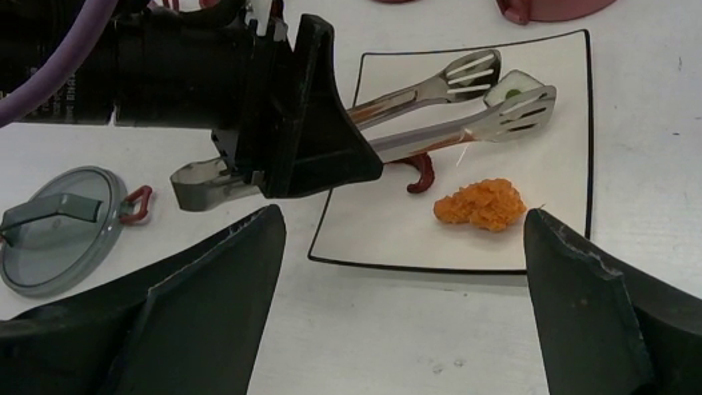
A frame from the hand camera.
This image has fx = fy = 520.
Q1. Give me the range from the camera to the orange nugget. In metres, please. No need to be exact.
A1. roughly 0.37 m

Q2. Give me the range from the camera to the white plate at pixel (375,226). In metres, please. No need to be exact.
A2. roughly 0.42 m

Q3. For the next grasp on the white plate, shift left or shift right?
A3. left

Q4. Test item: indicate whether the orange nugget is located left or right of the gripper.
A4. right

